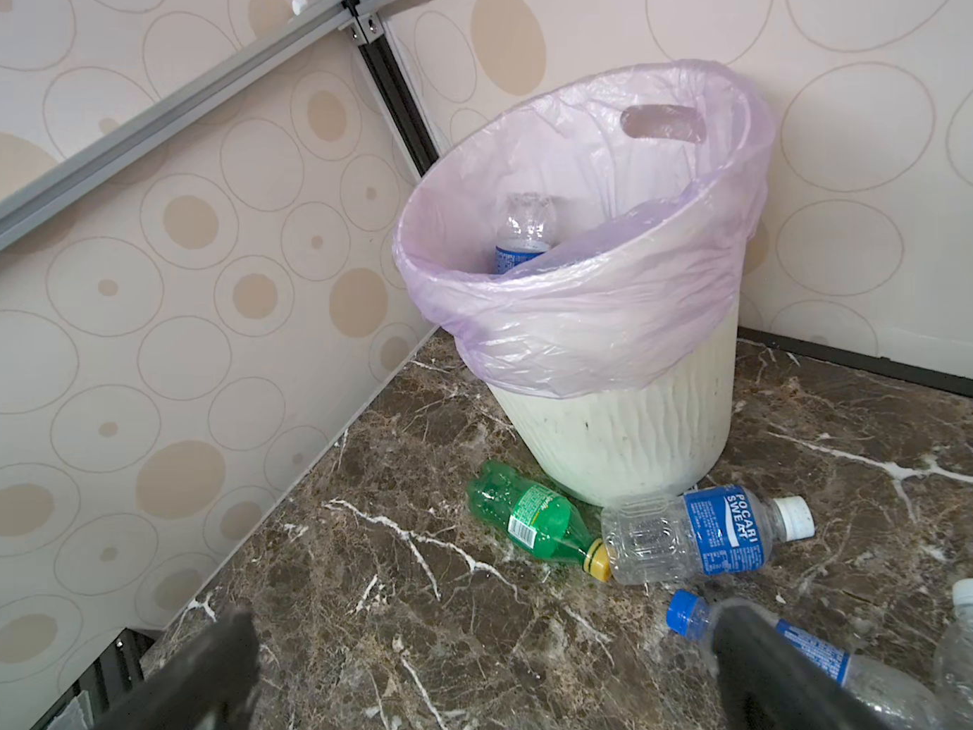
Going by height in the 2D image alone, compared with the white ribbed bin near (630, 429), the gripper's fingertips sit lower.
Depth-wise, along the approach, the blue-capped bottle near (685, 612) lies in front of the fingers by 7.2 inches.
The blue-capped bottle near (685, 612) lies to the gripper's right.
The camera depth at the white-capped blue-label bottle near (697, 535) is 14.9 inches.
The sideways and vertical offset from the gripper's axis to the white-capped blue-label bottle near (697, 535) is 6.7 inches right and 7.7 inches down.
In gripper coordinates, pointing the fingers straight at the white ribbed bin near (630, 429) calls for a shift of 4.6 inches right and 4.9 inches down.
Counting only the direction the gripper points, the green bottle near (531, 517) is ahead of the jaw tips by 10.8 inches.
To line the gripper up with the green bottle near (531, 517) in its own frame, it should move 1.8 inches right and 9.1 inches down.
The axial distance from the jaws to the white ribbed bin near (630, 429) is 9.9 inches.
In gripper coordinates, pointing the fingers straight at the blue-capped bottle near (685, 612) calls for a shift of 6.1 inches right and 9.3 inches down.
